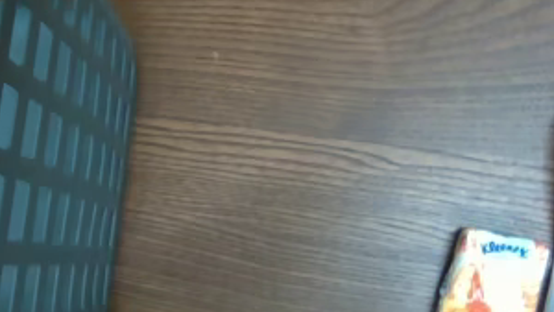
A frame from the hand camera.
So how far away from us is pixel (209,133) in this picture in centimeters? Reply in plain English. Approximately 44.7 cm.
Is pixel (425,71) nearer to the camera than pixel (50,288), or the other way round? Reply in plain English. Pixel (50,288) is nearer the lens.
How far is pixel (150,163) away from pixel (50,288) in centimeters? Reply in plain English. Close to 15.6 cm.
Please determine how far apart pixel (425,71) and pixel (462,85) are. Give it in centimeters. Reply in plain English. About 2.8 cm.
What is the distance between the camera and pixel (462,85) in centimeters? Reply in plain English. About 43.2 cm from the camera.
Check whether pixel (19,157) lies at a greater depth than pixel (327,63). no
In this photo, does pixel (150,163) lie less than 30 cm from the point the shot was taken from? no
